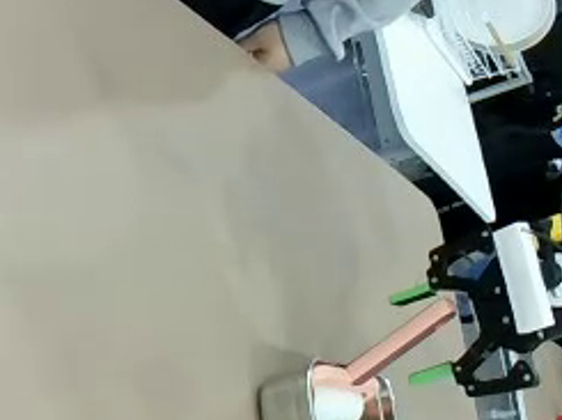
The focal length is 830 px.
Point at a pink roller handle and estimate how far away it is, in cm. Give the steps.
Location: (439, 313)
Edges: (350, 379), (453, 302)
Size in the image = sqrt((453 - 350)**2 + (379 - 302)**2) = 129 px
Physical size ~ 11.2 cm
Distance = focal length * physical size / size in the image = 830 * 11.2 / 129 = 72.1 cm
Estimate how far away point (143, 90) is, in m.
0.662
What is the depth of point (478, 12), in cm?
200.3
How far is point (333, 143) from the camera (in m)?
1.004
